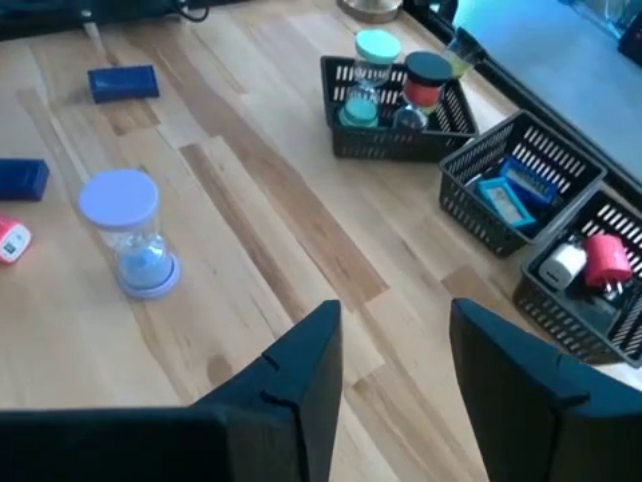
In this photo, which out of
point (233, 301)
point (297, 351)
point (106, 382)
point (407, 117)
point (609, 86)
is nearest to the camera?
point (297, 351)

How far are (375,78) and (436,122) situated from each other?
10.8 cm

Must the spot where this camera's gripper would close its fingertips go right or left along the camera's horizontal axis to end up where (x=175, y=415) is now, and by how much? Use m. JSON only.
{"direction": "left", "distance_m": 0.033}

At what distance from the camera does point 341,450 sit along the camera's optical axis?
301 mm

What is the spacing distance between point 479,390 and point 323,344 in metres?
0.034

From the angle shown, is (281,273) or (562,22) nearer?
(281,273)

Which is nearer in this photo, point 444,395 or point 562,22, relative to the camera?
point 444,395

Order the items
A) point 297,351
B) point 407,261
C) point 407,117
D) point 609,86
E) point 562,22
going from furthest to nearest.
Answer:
point 562,22, point 609,86, point 407,117, point 407,261, point 297,351

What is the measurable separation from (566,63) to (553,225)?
238.0 centimetres

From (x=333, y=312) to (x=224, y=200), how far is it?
33.1 cm

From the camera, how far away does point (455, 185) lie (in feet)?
1.274

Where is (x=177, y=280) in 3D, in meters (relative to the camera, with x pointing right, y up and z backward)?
(-0.114, -0.032, -0.359)

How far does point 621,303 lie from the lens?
0.391m

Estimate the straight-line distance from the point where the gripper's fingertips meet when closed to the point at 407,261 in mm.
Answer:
292

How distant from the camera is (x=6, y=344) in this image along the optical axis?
1.048ft

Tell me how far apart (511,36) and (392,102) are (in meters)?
2.277

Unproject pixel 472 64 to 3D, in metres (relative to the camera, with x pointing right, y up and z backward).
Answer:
(0.163, 0.189, -0.449)

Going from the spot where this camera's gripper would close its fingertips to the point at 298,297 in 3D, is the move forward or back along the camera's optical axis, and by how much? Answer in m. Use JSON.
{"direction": "forward", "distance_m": 0.254}

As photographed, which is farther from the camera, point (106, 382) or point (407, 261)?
point (407, 261)

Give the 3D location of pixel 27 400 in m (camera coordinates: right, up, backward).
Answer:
(-0.191, -0.105, -0.301)

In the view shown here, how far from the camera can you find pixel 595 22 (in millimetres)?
2562

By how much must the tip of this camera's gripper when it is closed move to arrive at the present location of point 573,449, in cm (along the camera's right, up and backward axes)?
(1.2, -0.9, 5.4)

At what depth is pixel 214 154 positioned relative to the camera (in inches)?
17.32

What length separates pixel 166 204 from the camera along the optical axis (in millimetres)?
400

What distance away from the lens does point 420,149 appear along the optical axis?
0.442m

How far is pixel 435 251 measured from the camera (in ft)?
1.326

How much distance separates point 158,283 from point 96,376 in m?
0.075
